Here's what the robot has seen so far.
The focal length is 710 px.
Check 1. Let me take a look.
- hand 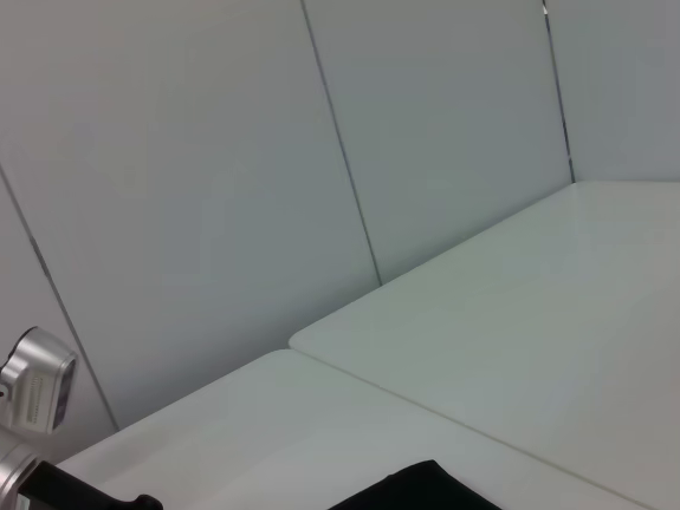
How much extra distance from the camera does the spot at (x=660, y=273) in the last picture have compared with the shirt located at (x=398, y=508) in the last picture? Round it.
About 9 inches.

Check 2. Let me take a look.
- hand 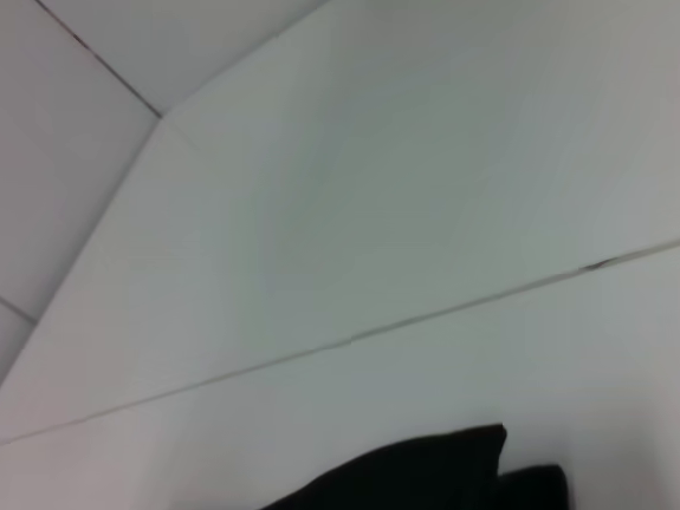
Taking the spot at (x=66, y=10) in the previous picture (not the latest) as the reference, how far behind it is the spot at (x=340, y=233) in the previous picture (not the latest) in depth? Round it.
About 8 inches.

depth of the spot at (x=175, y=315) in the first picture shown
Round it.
About 35 inches.

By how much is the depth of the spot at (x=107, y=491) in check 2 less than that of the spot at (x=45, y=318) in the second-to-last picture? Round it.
12 inches.

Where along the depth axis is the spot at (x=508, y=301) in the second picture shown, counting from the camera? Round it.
About 15 inches.

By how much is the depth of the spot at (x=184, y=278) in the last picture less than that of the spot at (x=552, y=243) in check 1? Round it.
11 inches.

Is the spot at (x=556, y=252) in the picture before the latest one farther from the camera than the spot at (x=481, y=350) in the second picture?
Yes.

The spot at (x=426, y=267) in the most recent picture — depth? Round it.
About 17 inches.

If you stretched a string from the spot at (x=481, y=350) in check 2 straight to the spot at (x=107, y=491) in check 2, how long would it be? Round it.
About 12 inches.

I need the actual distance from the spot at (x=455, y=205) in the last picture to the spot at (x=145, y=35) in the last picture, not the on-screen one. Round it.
About 27 inches.

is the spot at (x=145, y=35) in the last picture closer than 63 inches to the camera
Yes.

